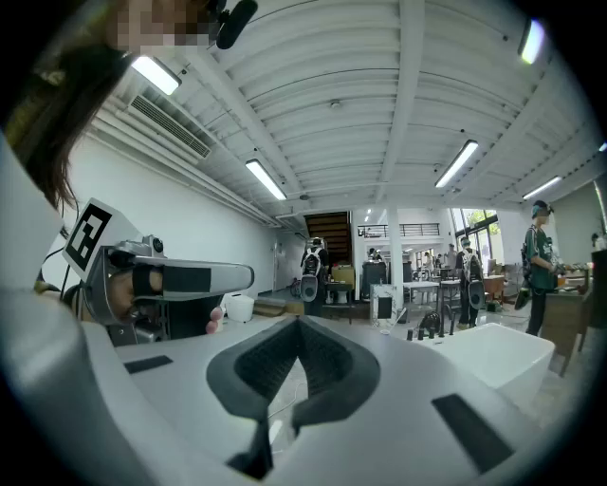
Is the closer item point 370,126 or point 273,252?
point 370,126

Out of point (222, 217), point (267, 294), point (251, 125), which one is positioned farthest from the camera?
point (267, 294)

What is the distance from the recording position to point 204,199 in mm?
2313

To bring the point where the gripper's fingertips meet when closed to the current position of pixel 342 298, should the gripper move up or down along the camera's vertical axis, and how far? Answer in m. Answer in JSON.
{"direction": "down", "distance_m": 1.204}

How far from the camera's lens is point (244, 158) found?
2.00m

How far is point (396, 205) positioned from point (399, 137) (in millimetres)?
2024

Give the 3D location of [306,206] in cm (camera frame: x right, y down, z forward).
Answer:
(16.0, -98.9, 358.0)

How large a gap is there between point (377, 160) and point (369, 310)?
2.96 m

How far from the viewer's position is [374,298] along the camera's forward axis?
96.10 inches

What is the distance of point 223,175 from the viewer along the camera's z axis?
2.37m

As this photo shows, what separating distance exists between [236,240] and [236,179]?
1.36m

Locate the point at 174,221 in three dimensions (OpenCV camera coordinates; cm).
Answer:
(-195.0, -36.4, 178.3)

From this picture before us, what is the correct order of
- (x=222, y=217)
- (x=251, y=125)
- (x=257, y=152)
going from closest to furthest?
(x=251, y=125), (x=257, y=152), (x=222, y=217)

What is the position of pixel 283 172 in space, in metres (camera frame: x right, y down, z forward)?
(-0.291, -1.212, 2.216)

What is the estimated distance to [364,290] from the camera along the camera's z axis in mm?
3166

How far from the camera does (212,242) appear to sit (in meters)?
2.53

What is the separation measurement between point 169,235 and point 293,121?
234.3 cm

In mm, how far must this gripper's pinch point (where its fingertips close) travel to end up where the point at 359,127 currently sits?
2161

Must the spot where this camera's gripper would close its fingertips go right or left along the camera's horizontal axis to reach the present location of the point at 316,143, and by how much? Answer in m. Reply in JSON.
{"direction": "right", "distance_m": 0.229}

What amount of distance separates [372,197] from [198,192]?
369.7 centimetres

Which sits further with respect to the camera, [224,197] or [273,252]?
[273,252]

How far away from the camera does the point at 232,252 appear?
305.1 cm

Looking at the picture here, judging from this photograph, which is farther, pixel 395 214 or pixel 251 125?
pixel 395 214

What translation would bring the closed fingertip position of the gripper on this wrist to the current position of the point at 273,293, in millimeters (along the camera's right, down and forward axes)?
(-851, 1502, 4269)

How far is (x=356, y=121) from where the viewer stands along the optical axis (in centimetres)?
135.5

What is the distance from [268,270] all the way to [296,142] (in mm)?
3677

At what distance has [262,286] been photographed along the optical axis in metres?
4.11
